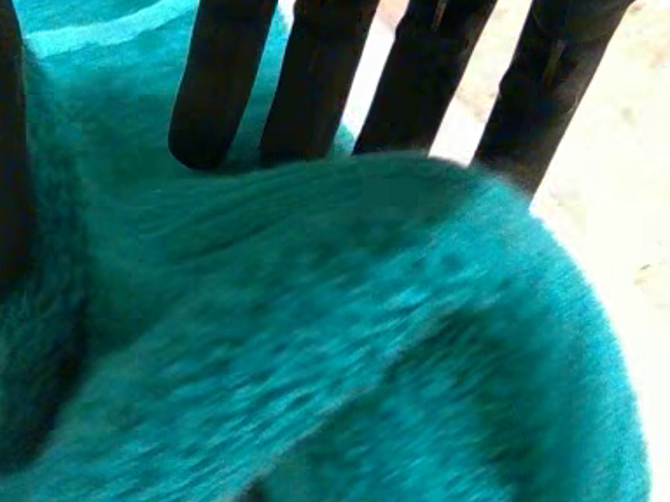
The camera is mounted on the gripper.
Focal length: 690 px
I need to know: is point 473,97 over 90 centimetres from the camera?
No
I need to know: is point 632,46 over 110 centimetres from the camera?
No
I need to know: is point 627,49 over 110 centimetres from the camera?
No
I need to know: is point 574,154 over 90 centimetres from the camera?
No
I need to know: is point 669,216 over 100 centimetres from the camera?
No
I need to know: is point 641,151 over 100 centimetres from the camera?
No
